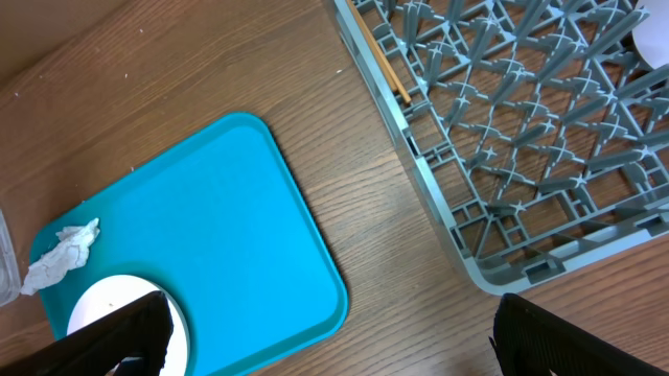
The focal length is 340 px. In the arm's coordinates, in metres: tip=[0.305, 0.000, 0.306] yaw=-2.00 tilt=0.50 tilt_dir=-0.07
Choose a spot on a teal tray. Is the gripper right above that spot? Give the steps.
Teal tray: pixel (207, 226)
Where the gripper would land: (382, 226)
Offset right in the image ≈ -0.231 m
Offset up in the image ≈ -0.005 m
Image right, in the arm's axes = (cos(yaw), sin(yaw)) = (cos(-2.00), sin(-2.00)) = (-0.416, -0.909)
Image up, in the arm's axes = (-sin(yaw), cos(yaw)) = (0.909, -0.416)
Move = offset right · image right + offset up · image up = -0.231 · (-0.416, -0.909) + (-0.005) · (0.909, -0.416) = (0.092, 0.212) m
New position = tip + move = (0.305, 0.000) + (0.092, 0.212) = (0.397, 0.212) m
Length of the move = √(0.092² + 0.212²) = 0.231 m
Lined up (within 0.02 m)? 0.231 ≥ 0.02, so no
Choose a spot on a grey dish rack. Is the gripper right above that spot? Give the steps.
Grey dish rack: pixel (535, 166)
Where the gripper would land: (382, 226)
Offset right in the image ≈ 0.165 m
Offset up in the image ≈ 0.069 m
Image right, in the arm's axes = (cos(yaw), sin(yaw)) = (cos(-2.00), sin(-2.00)) = (-0.416, -0.909)
Image up, in the arm's axes = (-sin(yaw), cos(yaw)) = (0.909, -0.416)
Move = offset right · image right + offset up · image up = 0.165 · (-0.416, -0.909) + 0.069 · (0.909, -0.416) = (-0.006, -0.179) m
New position = tip + move = (0.305, 0.000) + (-0.006, -0.179) = (0.299, -0.179) m
Length of the move = √((-0.006)² + (-0.179)²) = 0.179 m
Lined up (within 0.02 m)? 0.179 ≥ 0.02, so no
